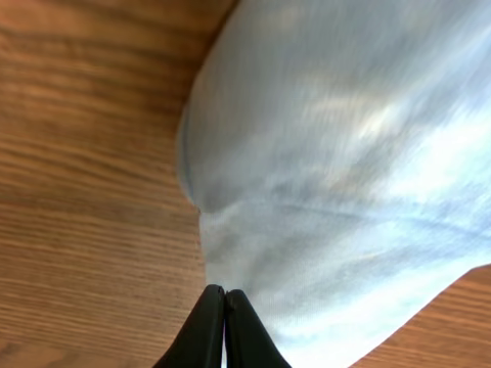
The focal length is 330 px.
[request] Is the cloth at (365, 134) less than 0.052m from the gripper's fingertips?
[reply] No
